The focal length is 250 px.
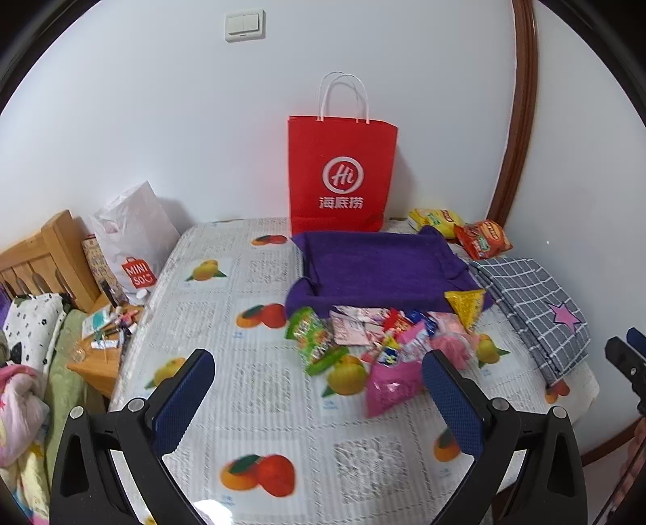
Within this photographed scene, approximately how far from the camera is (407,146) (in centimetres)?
56.0

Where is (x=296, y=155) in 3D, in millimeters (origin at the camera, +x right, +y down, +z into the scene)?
(-45, -249, 448)

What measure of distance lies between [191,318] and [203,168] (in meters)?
0.393

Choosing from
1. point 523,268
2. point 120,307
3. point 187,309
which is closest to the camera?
point 187,309

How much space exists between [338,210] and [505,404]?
1.713 feet

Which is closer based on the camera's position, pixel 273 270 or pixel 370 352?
pixel 370 352

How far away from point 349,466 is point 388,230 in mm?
554

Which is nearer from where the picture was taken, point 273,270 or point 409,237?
point 273,270

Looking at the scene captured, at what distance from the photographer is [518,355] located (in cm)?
32.1

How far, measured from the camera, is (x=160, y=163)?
499 millimetres

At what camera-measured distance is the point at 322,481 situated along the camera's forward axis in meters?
0.204

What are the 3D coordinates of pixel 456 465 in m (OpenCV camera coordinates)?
(0.167, 0.223, 0.204)

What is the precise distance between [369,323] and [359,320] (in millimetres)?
17

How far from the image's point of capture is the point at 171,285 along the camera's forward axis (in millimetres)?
435

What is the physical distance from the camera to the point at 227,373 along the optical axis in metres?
0.307

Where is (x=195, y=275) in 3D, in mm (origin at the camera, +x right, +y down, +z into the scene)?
(-249, -13, 460)

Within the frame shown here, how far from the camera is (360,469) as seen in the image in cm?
21.4

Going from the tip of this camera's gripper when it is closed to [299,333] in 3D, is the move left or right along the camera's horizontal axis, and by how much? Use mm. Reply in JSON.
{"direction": "left", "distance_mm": 25}

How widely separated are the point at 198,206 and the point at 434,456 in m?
0.733

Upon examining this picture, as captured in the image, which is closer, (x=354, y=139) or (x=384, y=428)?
(x=384, y=428)

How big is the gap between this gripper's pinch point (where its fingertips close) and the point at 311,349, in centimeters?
18.8

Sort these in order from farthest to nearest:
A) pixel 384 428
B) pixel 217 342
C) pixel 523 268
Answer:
pixel 523 268, pixel 217 342, pixel 384 428

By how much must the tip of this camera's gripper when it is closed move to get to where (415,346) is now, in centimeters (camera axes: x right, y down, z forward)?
(11.6, 4.4, 14.6)

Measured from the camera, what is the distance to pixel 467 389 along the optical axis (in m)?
0.074

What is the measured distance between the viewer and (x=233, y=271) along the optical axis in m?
0.475

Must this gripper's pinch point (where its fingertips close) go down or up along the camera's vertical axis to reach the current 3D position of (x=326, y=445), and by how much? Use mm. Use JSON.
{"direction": "down", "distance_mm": 151}

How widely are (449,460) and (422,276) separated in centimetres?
35.4
